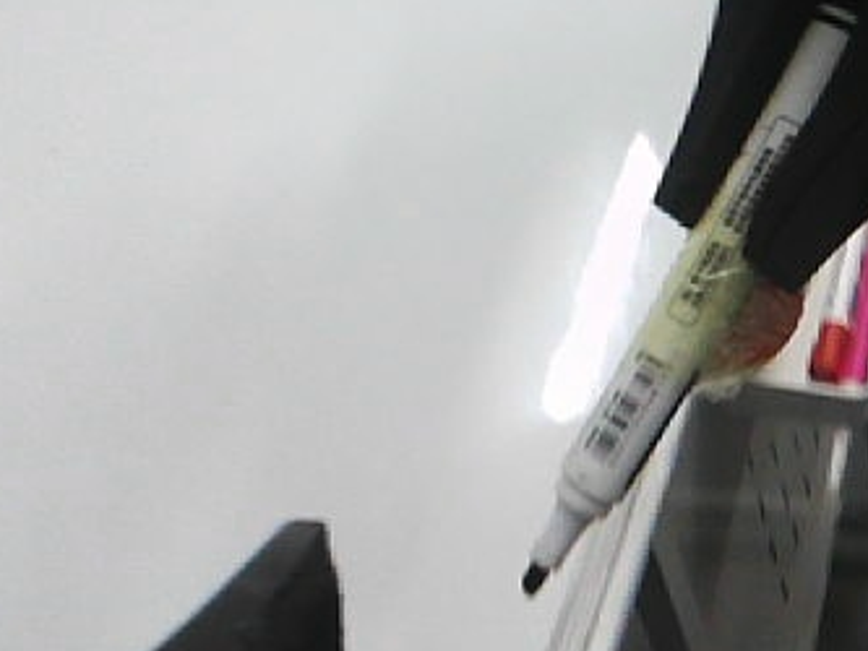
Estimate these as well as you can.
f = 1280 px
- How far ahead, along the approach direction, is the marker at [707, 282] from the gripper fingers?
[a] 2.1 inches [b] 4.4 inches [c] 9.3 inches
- b
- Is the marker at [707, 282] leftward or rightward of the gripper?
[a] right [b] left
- a
